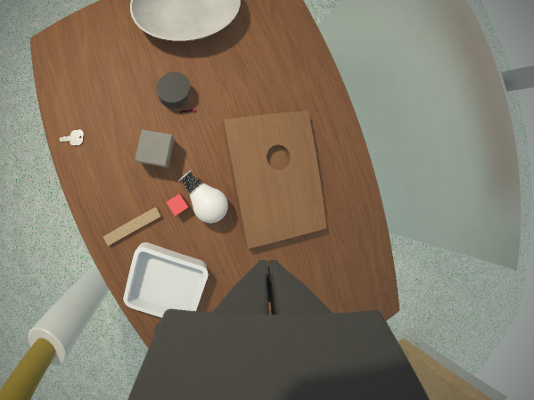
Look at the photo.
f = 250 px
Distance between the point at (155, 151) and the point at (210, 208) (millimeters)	107
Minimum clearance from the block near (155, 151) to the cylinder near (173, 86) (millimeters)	47
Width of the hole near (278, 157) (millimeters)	38
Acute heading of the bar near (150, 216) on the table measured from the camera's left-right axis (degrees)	26
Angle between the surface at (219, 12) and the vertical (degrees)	56
